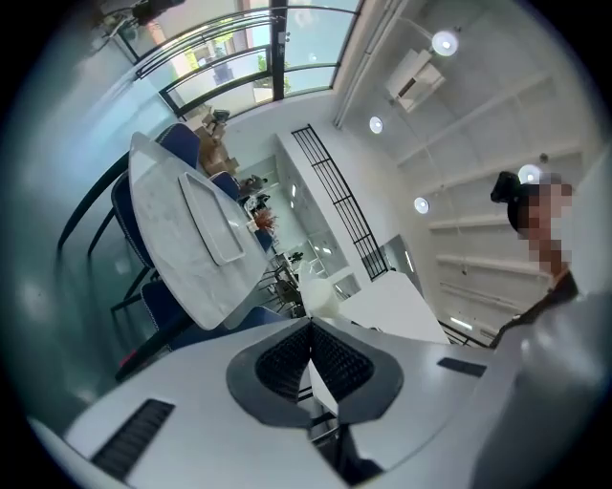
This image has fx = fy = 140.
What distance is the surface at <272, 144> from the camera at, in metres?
4.52

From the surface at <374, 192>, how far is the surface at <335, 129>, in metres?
2.77

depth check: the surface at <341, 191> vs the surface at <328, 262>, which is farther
surface at <328, 262>

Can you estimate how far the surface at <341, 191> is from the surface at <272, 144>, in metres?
3.05

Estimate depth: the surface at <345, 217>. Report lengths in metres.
4.53

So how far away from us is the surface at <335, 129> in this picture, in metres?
4.42

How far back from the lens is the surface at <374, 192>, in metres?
4.56

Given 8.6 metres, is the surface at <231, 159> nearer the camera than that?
yes

